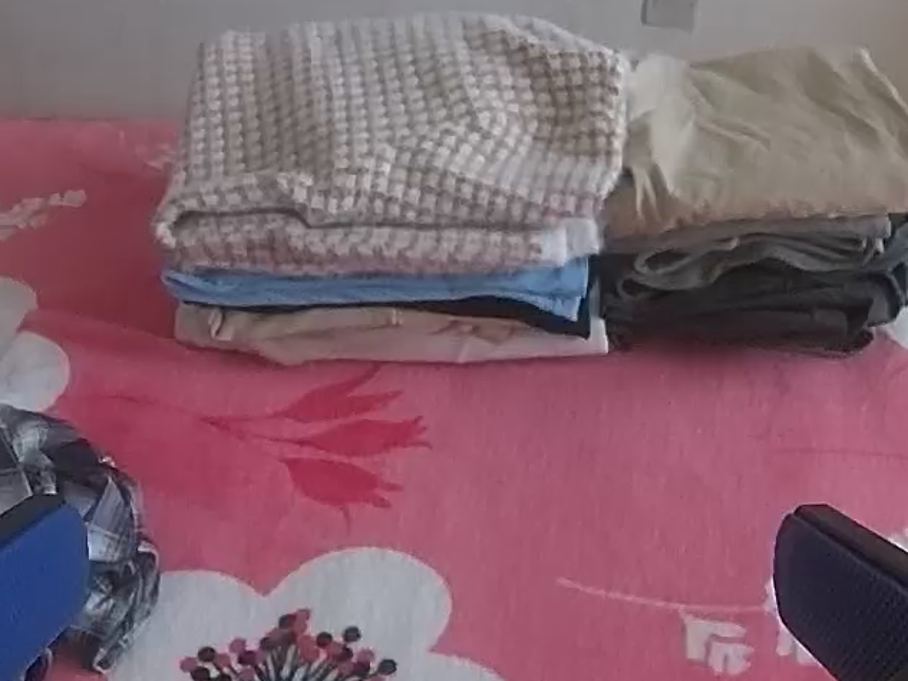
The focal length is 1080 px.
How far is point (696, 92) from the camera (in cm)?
73.5
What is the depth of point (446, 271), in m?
0.633
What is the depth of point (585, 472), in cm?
61.4
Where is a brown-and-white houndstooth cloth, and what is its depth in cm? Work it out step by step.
Location: (429, 139)
Endpoints: (181, 144), (623, 144)
Apparent span = 623 − 181 = 442 px
True span ≈ 27.8 cm
Distance = focal length × true span / apparent span = 1080 × 27.8 / 442 = 67.9 cm
